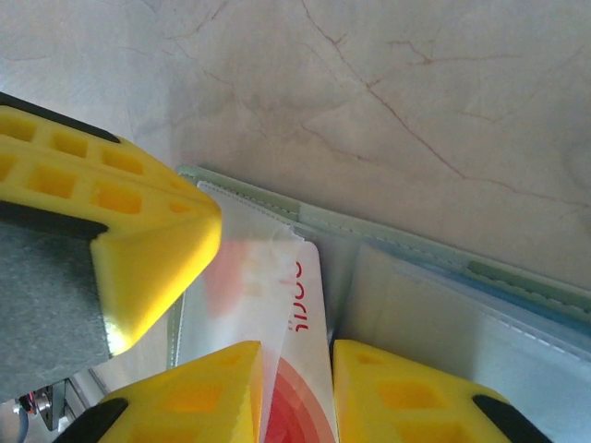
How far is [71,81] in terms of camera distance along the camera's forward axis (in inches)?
7.46

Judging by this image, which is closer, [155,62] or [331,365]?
[331,365]

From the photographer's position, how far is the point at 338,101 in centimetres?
9.2

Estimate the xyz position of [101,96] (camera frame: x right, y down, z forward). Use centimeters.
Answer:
(-9.0, -6.0, 17.1)

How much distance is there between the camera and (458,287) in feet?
0.251

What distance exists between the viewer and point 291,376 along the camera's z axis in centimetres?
10.4

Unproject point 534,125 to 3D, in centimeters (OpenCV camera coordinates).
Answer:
(4.5, -1.8, 6.7)

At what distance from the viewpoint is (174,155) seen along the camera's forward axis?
0.141 metres

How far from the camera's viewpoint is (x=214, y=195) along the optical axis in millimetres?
127

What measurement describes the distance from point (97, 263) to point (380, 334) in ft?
0.215

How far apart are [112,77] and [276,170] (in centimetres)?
10.6

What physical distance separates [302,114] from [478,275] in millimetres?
59

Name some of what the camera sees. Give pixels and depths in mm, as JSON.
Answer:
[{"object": "pale card", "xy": [300, 369], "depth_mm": 101}]

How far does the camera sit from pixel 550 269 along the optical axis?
0.225 feet

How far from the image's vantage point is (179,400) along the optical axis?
0.070 meters

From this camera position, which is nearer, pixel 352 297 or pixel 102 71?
pixel 352 297

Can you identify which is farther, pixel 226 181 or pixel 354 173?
pixel 226 181

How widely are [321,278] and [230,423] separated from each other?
0.155 feet
